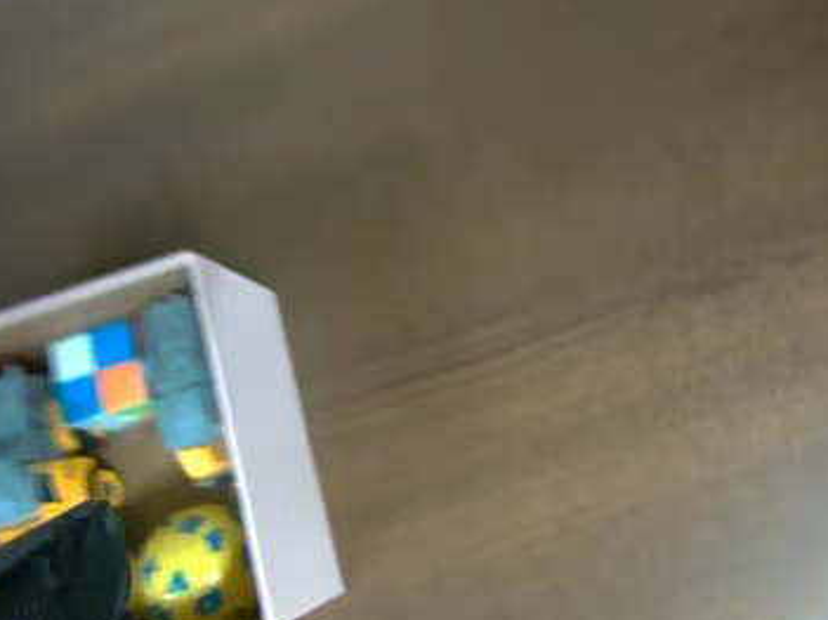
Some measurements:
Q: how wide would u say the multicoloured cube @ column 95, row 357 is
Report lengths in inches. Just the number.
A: 2.2
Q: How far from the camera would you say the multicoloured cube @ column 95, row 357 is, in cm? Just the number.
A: 43.0
